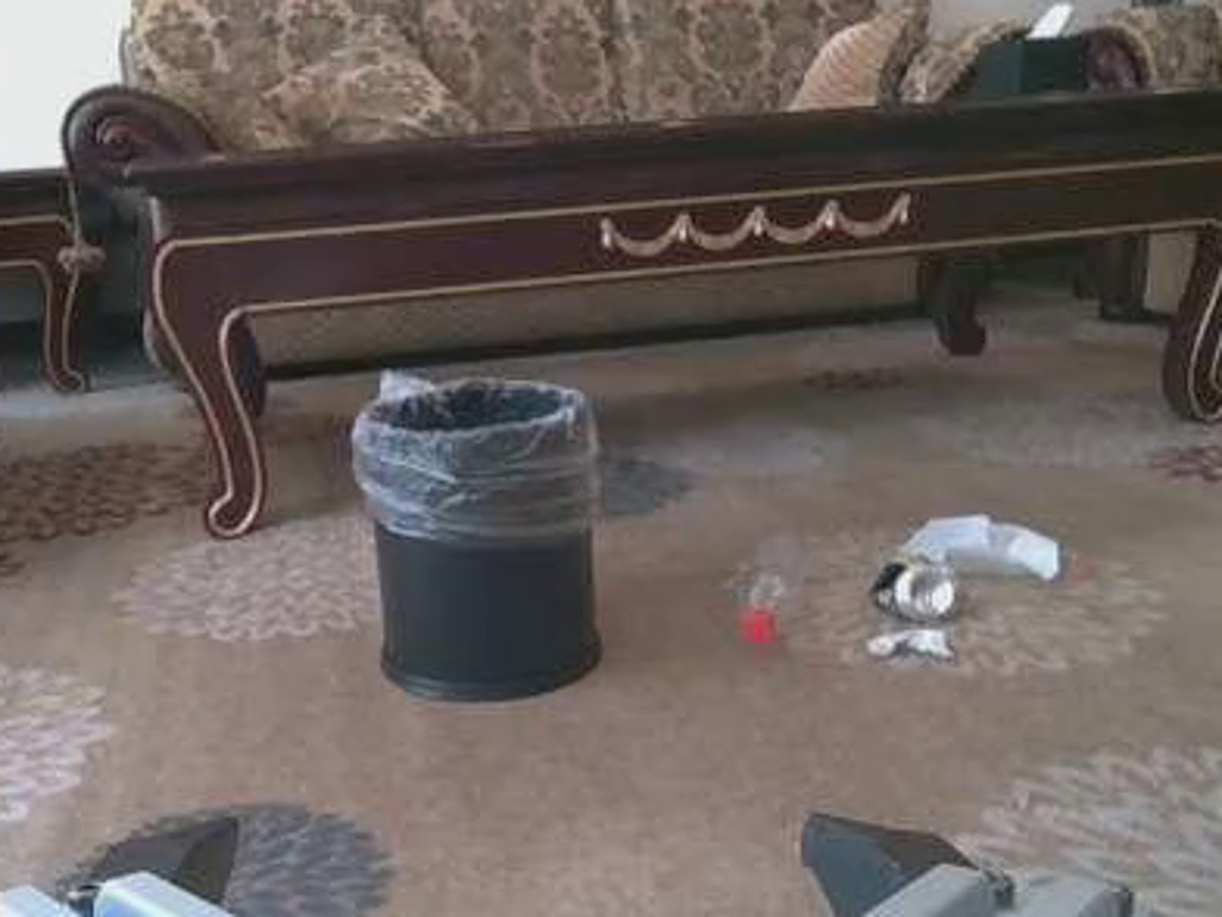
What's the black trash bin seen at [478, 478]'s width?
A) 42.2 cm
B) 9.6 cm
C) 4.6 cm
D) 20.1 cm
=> D)
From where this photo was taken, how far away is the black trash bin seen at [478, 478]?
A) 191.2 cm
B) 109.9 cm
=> B)
